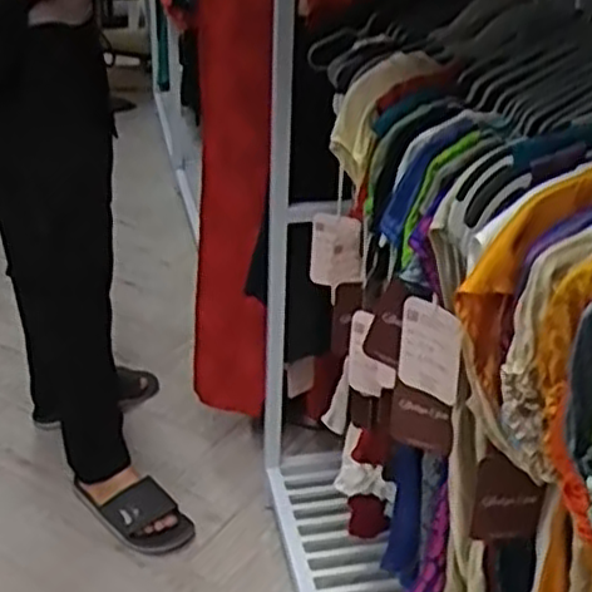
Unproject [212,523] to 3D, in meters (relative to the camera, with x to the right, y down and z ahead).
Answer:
(-0.147, 0.401, 1.481)

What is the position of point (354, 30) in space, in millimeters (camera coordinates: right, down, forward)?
(76, -347, 1078)

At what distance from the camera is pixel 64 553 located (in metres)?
1.375

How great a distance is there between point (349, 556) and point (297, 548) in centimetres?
8.2

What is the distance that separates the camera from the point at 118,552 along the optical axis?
139.8 cm

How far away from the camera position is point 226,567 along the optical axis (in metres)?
1.399

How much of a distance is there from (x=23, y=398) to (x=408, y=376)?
3.690ft

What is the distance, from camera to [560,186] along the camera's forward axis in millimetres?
573

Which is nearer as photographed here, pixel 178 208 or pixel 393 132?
pixel 393 132

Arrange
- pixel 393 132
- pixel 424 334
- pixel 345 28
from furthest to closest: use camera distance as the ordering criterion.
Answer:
pixel 345 28 > pixel 393 132 > pixel 424 334

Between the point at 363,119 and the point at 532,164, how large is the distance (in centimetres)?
30.8

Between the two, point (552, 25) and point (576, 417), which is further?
point (552, 25)

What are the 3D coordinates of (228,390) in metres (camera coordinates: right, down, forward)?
(-0.128, 0.181, 1.595)

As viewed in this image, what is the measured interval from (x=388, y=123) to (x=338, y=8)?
0.477 meters

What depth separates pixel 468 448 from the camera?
73.2 cm

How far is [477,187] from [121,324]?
141.2cm

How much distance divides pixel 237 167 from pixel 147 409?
0.560m

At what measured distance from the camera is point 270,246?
1.304 meters

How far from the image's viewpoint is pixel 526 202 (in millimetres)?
569

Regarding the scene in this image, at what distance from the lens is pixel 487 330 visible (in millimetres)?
602

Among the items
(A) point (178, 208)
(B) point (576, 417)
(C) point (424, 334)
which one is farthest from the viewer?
(A) point (178, 208)

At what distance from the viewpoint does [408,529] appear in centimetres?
89.7

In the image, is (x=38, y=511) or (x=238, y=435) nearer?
(x=38, y=511)
